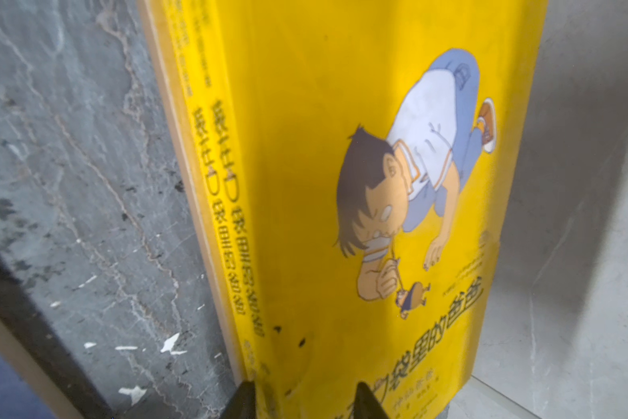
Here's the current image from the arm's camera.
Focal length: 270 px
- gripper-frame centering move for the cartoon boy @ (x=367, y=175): right 2 cm, then up 7 cm
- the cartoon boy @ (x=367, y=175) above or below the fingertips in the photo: above
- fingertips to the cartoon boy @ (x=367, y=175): 7 cm
